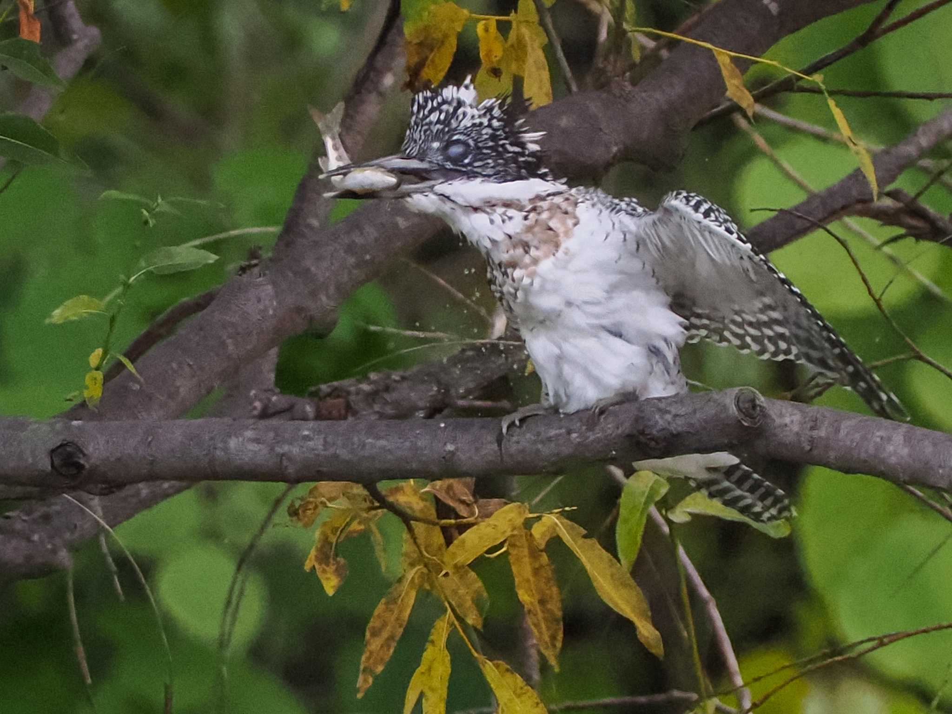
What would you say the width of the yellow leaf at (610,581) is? ~1.9 centimeters.
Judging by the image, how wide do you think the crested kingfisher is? ~16.4 centimeters.
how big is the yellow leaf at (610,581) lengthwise ~9.6 centimeters.
